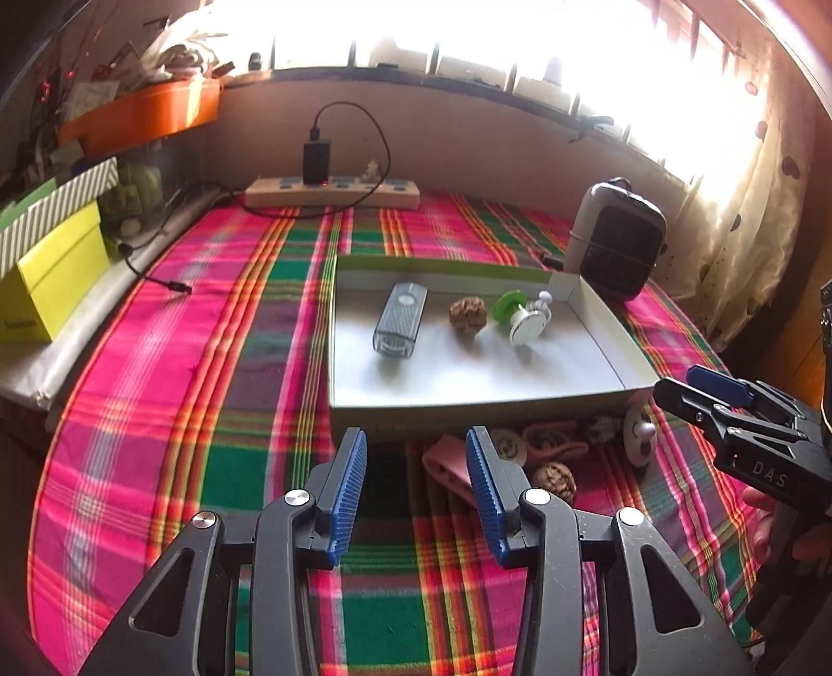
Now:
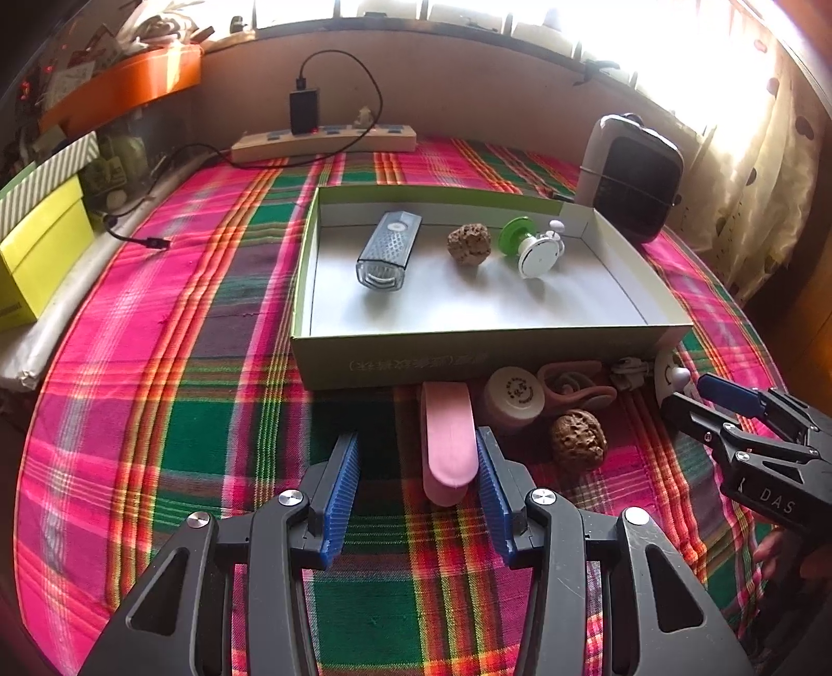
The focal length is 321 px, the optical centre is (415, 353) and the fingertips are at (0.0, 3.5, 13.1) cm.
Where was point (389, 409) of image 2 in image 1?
[401, 461]
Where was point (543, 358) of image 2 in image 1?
[527, 420]
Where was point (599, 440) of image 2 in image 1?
[570, 486]
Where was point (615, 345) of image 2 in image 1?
[589, 407]
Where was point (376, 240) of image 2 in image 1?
[388, 312]
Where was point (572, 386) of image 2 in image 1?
[550, 443]
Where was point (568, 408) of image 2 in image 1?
[546, 461]
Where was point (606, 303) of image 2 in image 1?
[585, 365]
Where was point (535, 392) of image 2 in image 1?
[519, 449]
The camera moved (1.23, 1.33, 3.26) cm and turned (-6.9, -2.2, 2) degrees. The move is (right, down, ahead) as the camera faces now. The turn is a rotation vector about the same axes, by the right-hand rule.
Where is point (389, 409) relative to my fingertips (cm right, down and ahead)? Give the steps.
Match in image 1: (401, 461)
Lens distortion: small
Without the rotation = (401, 461) rotated by (6.9, 2.2, -2) degrees = (417, 420)
Disparity in x = 417 - 389 = 28 px
Pixels from centre = 417 - 415 = 2 px
Depth = (focal length · move right - pixels from centre · move ahead) / disparity = (321 · 1.23 - 2 · 3.26) / 28 = (394.83 - 6.52) / 28 = 388.31 / 28 = 13.9 cm
Right of the camera = (x - centre x) · depth / focal length = (389 - 415) · 13.9 / 321 = -1.1 cm
Down from the camera = (y - centre y) · depth / focal length = (409 - 353) · 13.9 / 321 = 2.4 cm
From the fingertips = (right, down, depth) - fingertips = (-1.1, 2.4, 13.9) - (0.0, 3.5, 13.1) = (-1.1, -1.1, 0.8) cm
Between the fingers? maybe
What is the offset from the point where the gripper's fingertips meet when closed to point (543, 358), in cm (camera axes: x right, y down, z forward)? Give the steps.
Match in image 1: (527, 420)
Lens distortion: too large to triangulate
Estimated depth ≈ 14.1 cm
Right of the camera ≈ 6.0 cm
Down from the camera ≈ 0.2 cm
From the fingertips = (right, down, depth) - fingertips = (6.0, 0.2, 14.1) - (0.0, 3.5, 13.1) = (6.0, -3.3, 1.0) cm
Between the fingers? no
